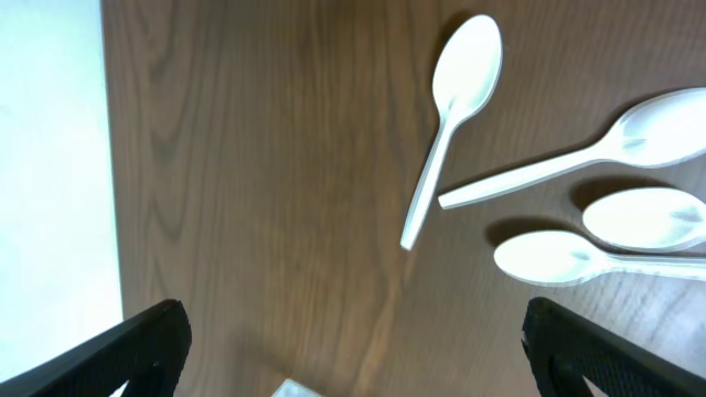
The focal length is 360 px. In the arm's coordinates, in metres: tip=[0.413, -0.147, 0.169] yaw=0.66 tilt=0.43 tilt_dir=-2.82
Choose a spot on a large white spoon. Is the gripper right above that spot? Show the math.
Large white spoon: at (648, 220)
Going straight down, the gripper lands at: (452, 179)
Error right in the image ≈ 0.116 m
Error up in the image ≈ -0.014 m
Image right, in the arm's axes = (cos(yaw), sin(yaw)) = (cos(0.66), sin(0.66)) = (0.790, 0.613)
Image up, in the arm's axes = (-sin(yaw), cos(yaw)) = (-0.613, 0.790)
Move = error right × image right + error up × image up = 0.116 × (0.790, 0.613) + (-0.014) × (-0.613, 0.790) = (0.100, 0.060) m
New position = tip + move = (0.413, -0.147) + (0.100, 0.060) = (0.513, -0.087) m
Distance to move = √(0.100² + 0.060²) = 0.117 m
Lined up (within 0.02 m)? 0.117 ≥ 0.02, so no
